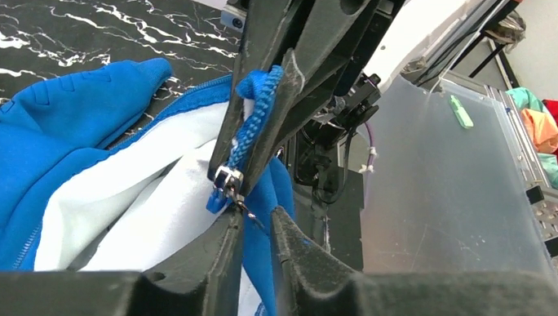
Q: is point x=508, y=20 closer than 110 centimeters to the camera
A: Nope
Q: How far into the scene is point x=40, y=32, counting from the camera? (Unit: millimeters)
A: 496 millimeters
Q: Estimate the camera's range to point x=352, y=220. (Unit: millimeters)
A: 517 millimeters
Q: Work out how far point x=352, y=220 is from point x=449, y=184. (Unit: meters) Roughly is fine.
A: 0.24 meters
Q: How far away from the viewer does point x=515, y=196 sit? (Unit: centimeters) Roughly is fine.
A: 70 centimeters
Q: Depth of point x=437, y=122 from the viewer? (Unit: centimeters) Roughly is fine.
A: 74 centimeters
